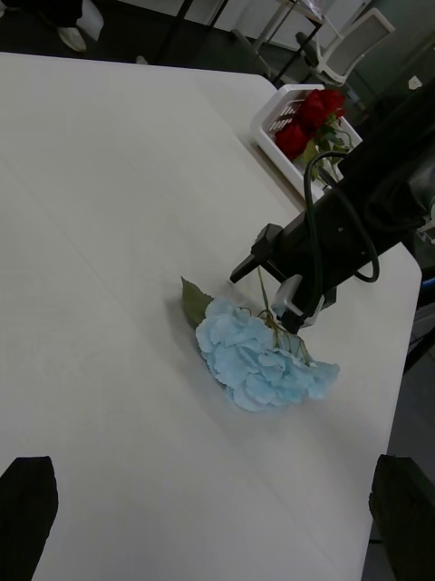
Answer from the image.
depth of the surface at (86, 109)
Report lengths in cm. That's 48 cm.
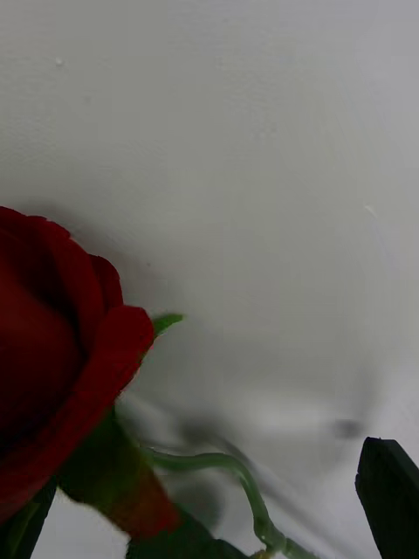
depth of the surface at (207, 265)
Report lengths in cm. That's 9 cm.
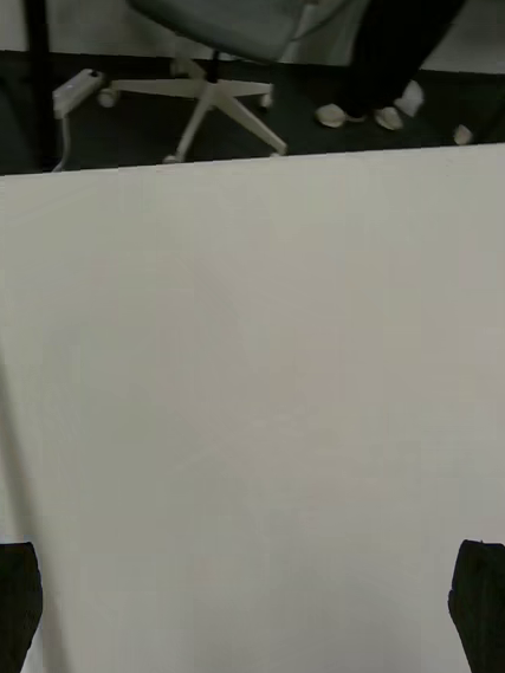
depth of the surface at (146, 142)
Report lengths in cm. That's 163 cm.
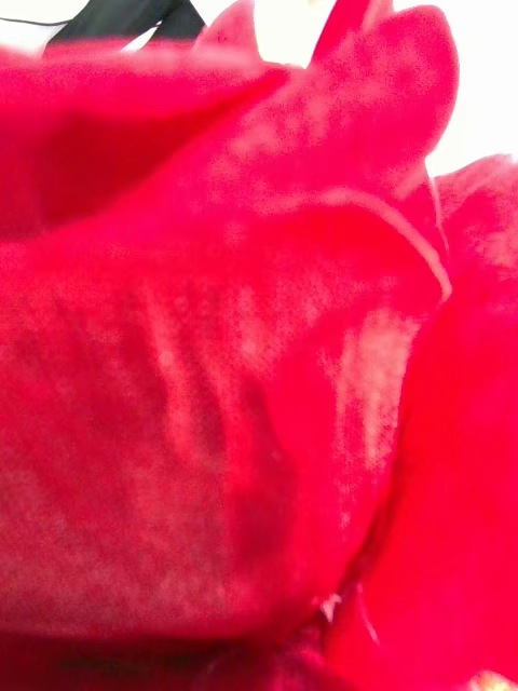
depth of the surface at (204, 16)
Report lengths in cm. That's 136 cm.
